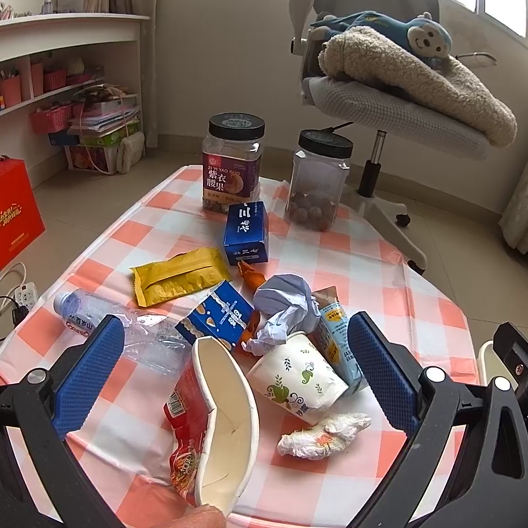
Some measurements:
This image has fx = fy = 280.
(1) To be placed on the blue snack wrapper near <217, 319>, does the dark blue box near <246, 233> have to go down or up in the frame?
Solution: down
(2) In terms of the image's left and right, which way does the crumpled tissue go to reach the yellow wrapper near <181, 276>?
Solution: left
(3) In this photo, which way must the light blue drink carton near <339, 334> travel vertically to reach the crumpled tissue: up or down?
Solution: down
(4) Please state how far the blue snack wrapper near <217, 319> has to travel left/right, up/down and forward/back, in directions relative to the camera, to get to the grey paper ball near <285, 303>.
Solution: 69 millimeters to the right, 15 millimeters up, 3 millimeters forward
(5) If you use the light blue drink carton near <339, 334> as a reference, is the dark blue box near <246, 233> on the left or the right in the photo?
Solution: left
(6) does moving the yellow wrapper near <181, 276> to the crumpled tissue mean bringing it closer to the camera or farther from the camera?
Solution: closer
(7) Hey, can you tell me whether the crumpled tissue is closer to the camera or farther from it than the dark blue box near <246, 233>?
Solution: closer
